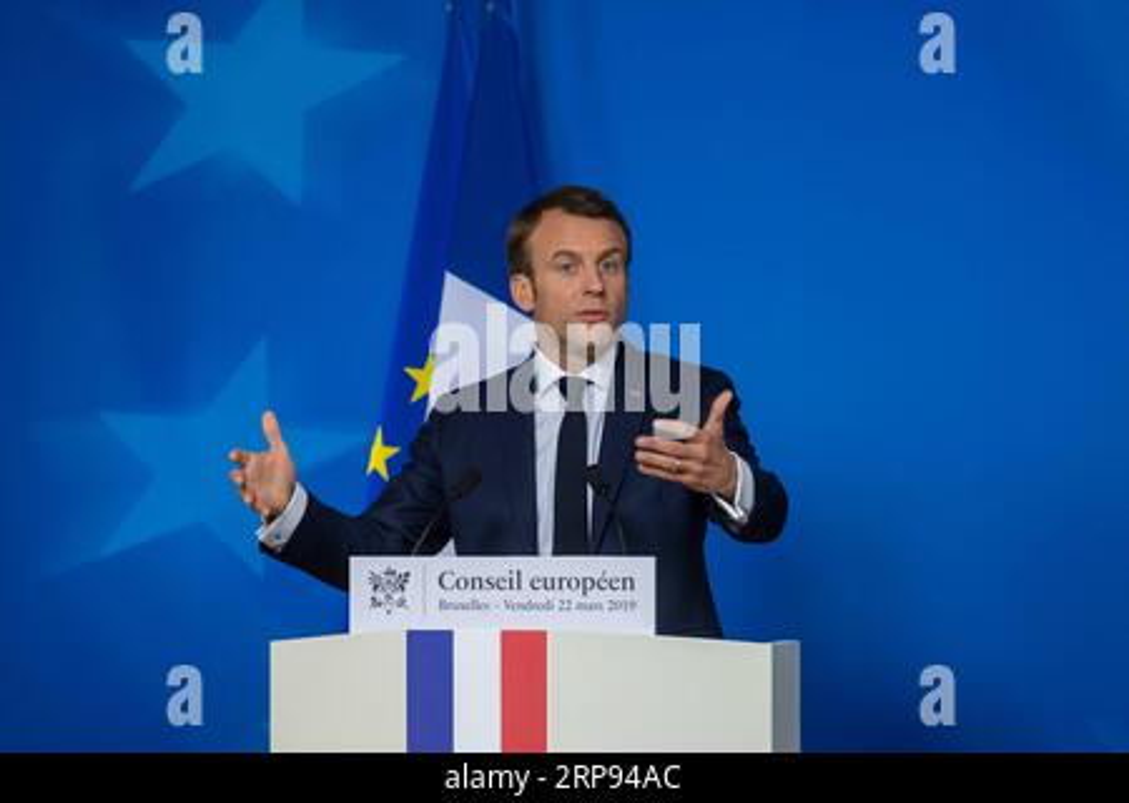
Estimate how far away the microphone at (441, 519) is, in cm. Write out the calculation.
Edges: (472, 467), (418, 555)
Physical span across the view ≈ 17.5 cm
Span in pixels = √((472 - 418)² + (555 - 467)²) = 103 px
Focal length ≈ 3820 px
Distance from the camera = focal length × physical span / span in pixels = 3820 × 17.5 / 103 = 649.0 cm
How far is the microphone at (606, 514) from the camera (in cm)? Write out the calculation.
Edges: (591, 465), (619, 553)
Physical span across the view ≈ 15.2 cm
Span in pixels = √((619 - 591)² + (553 - 465)²) = 92 px
Distance from the camera = focal length × physical span / span in pixels = 3820 × 15.2 / 92 = 631.1 cm
